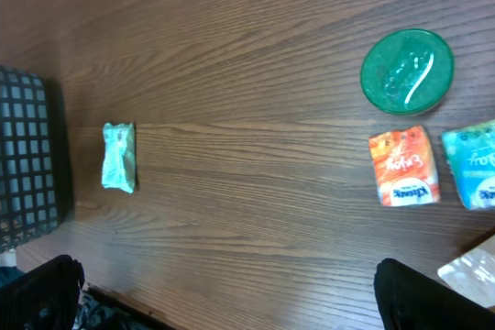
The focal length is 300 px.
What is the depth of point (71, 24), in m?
0.621
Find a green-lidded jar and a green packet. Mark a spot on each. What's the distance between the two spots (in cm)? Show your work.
Green-lidded jar: pixel (408, 63), depth ~ 23.1 cm
Green packet: pixel (119, 166), depth ~ 53.3 cm
Offset across the image ~ 35.2 cm
Depth offset = 53.3 - 23.1 = 30.2 cm
Distance = sqrt(offset across the image**2 + depth offset**2) = sqrt(35.2**2 + 30.2**2) = 46.4 cm
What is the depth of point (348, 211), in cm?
34.8
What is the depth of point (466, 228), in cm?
28.7
